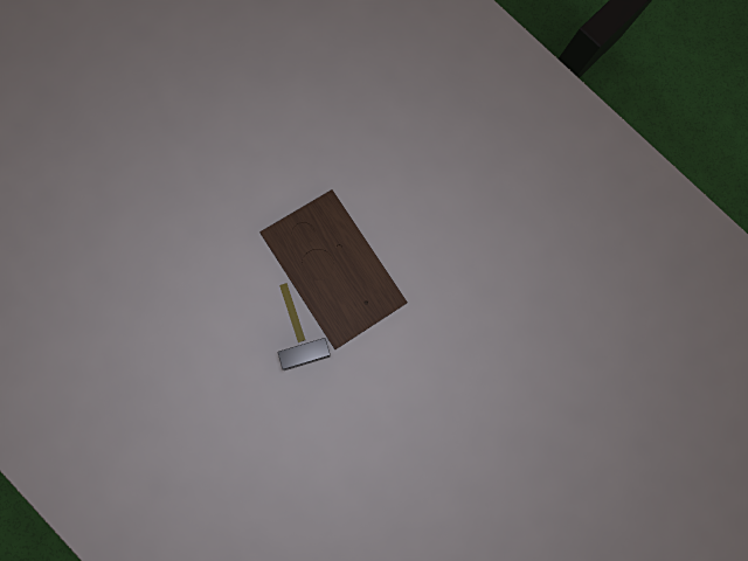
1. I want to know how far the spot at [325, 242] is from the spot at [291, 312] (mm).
122 mm
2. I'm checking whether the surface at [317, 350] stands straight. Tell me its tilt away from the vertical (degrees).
90°
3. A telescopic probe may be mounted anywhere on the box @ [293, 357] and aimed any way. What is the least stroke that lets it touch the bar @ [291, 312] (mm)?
8 mm
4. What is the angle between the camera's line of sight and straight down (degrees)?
12°
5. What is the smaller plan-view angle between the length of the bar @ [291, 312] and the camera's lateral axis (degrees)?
71°
